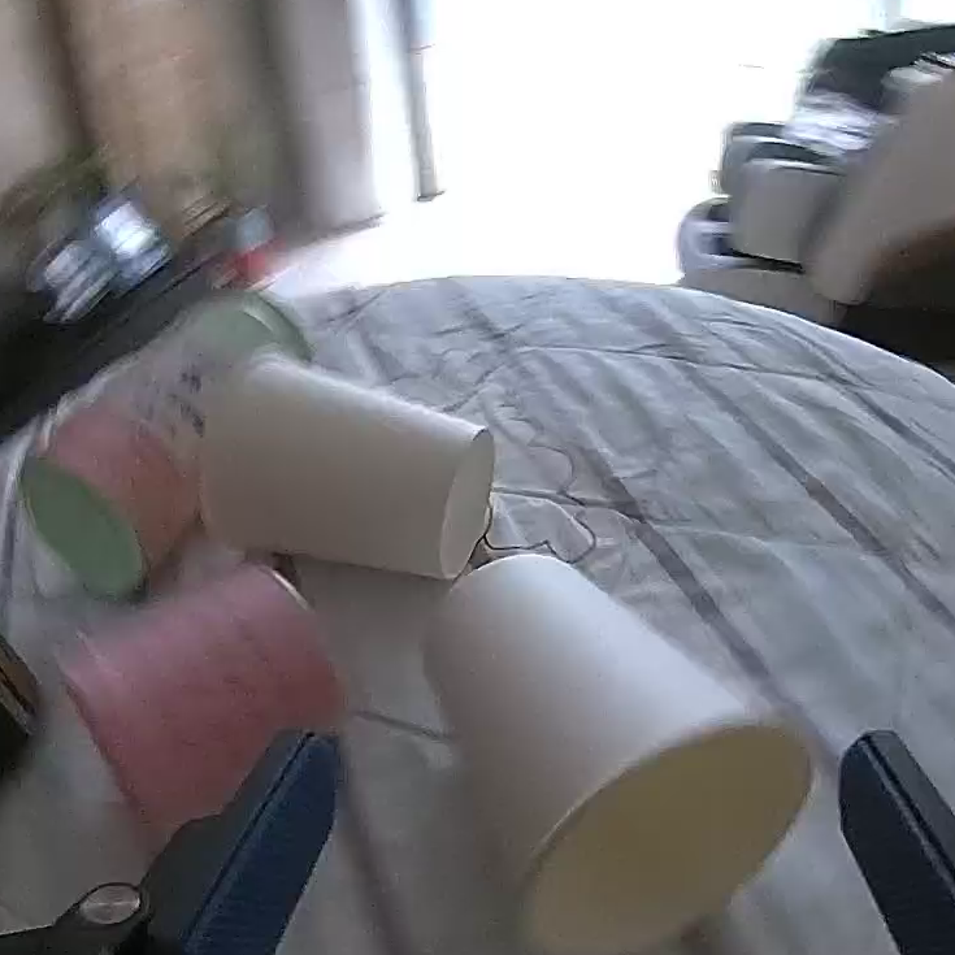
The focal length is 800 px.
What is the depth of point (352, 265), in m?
2.162
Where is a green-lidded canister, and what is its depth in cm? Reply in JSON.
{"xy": [105, 491], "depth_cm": 23.2}
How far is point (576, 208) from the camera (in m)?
2.380
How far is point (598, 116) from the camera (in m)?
2.819
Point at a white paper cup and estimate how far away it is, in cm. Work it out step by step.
Pixel: (339, 478)
Endpoints: (330, 561), (360, 382)
Apparent size = √((360 - 330)² + (561 - 382)²) = 181 px
Real size ≈ 5.8 cm
Depth = focal length × real size / apparent size = 800 × 5.8 / 181 = 25.6 cm
